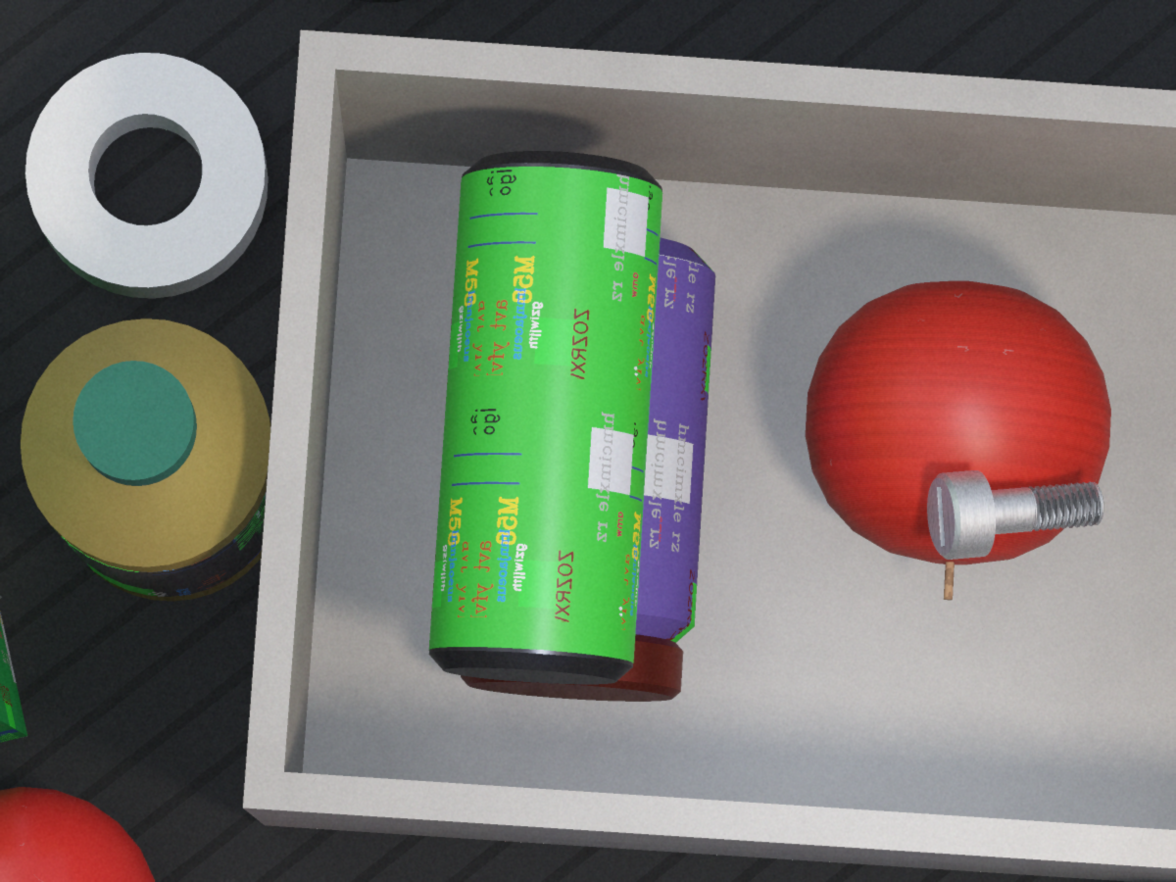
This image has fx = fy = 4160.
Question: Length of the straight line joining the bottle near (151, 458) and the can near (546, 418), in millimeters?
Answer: About 102 mm

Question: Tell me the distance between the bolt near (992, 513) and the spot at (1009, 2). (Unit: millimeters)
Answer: About 189 mm

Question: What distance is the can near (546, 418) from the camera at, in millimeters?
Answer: About 1059 mm

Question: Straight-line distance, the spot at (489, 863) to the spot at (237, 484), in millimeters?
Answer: About 156 mm

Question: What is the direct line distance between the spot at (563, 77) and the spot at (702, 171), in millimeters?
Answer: About 108 mm

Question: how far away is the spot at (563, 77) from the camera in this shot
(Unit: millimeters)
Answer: About 1071 mm

